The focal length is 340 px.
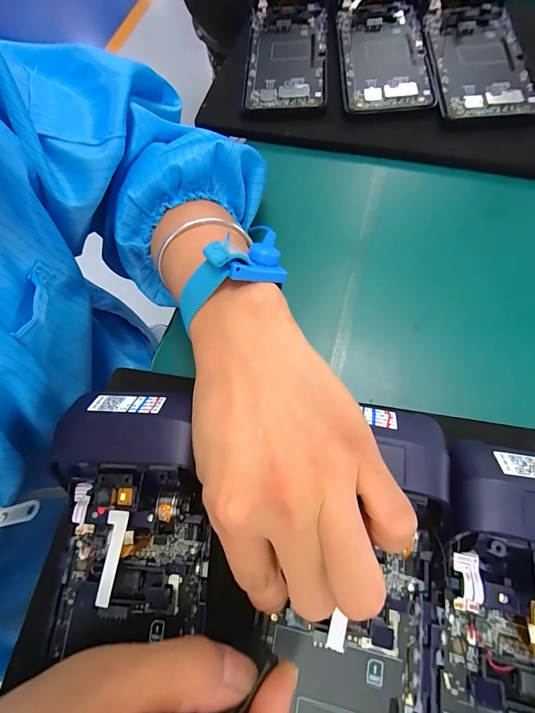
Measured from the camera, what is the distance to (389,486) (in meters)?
0.13

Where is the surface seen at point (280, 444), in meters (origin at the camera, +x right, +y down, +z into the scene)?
(0.005, 0.033, 0.132)

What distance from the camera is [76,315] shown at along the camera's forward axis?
0.22 m

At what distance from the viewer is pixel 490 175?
265mm

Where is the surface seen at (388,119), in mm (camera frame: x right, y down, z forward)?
(107, -211, 278)

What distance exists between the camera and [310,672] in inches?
6.71

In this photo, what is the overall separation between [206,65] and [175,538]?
245.4cm

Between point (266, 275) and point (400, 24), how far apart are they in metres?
0.34

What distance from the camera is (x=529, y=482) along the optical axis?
14.8 cm

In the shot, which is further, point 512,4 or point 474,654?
point 512,4

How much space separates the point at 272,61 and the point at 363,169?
0.498 feet

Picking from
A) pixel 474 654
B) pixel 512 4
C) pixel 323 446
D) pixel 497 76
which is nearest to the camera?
pixel 323 446

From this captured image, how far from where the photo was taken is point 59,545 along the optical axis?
0.20 meters

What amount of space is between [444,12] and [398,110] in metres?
0.13

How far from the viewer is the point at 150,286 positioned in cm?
24.8

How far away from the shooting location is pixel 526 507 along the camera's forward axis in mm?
145

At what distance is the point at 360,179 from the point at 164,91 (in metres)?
0.19

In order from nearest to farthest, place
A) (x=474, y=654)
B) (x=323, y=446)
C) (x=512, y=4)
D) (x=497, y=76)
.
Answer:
1. (x=323, y=446)
2. (x=474, y=654)
3. (x=497, y=76)
4. (x=512, y=4)

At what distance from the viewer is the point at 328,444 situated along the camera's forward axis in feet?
0.44

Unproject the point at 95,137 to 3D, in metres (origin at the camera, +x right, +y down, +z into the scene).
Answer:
(-0.105, -0.133, 0.193)

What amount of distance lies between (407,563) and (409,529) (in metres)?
0.07

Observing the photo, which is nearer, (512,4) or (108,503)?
(108,503)
